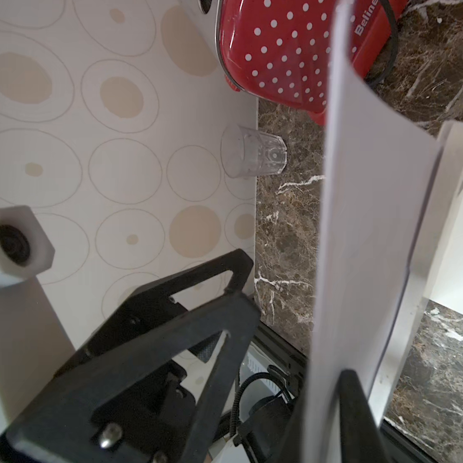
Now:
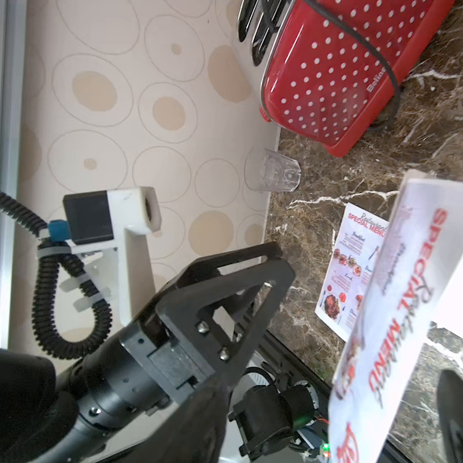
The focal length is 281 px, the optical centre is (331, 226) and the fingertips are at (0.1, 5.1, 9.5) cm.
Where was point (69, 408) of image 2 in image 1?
out of view
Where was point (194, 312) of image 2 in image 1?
[86, 417]
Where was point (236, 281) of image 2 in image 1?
[164, 344]
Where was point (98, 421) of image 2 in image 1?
out of view
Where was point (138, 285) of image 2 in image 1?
[34, 354]
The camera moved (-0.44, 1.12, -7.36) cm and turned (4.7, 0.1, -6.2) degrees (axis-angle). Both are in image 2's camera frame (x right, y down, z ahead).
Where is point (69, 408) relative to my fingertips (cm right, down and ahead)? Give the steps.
Same point in image 1: out of view, so can't triangulate
Estimated depth ≈ 17.2 cm
Right of the camera ≈ -16.1 cm
Down from the camera ≈ 10.4 cm
Offset = (right, down, depth) − fingertips = (-16.1, 10.4, 17.2) − (0.1, 5.1, 9.5) = (-16.2, 5.3, 7.7) cm
If I closed now, would that point be between the fingertips? no
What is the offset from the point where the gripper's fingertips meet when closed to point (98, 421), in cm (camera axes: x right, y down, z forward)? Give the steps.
Same point in image 1: out of view, so can't triangulate
Estimated depth ≈ 18.2 cm
Right of the camera ≈ -15.2 cm
Down from the camera ≈ 11.8 cm
Offset = (right, down, depth) − fingertips = (-15.2, 11.8, 18.2) − (0.1, 5.1, 9.5) = (-15.3, 6.7, 8.7) cm
If I closed now, would that point be between the fingertips? no
